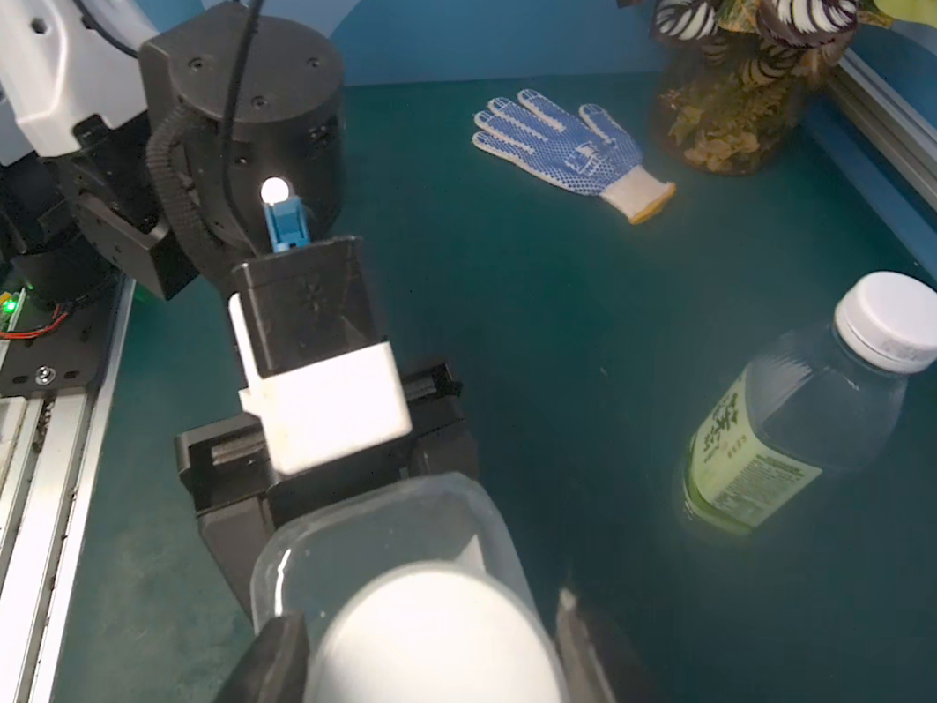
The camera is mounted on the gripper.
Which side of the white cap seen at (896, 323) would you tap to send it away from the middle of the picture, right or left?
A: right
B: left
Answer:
B
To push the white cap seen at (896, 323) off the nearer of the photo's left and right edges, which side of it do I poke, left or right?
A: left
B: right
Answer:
A
